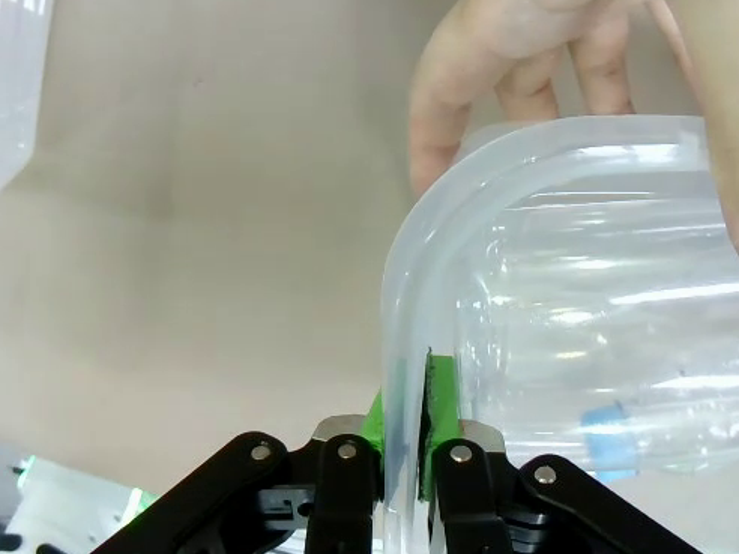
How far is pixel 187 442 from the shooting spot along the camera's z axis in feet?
1.23

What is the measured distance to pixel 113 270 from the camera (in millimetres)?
311

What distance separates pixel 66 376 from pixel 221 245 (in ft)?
0.57

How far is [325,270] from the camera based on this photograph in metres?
0.30

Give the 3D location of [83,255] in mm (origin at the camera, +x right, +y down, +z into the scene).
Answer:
(-178, -12, 307)

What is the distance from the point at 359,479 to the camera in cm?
10.2

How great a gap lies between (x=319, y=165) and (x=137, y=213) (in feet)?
0.36

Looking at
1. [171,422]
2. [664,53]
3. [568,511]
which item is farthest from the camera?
[171,422]

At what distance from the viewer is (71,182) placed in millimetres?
285

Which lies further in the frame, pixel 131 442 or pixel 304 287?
pixel 131 442

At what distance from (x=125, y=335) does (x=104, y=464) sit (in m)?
0.15

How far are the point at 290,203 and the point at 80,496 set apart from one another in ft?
1.42

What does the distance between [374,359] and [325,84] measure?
6.48 inches

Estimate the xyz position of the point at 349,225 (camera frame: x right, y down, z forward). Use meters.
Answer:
(-0.011, -0.027, 0.290)

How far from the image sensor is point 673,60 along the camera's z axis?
237 millimetres

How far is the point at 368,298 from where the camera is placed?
31.0cm

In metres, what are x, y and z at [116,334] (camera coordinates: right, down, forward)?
(-0.167, 0.038, 0.333)

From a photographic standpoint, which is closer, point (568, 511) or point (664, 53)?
point (568, 511)

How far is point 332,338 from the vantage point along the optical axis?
0.33 metres

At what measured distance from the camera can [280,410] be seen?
0.35m

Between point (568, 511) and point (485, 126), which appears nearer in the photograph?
point (568, 511)

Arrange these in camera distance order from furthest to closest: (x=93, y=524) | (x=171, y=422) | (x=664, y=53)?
1. (x=93, y=524)
2. (x=171, y=422)
3. (x=664, y=53)

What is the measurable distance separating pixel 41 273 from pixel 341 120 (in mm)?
223
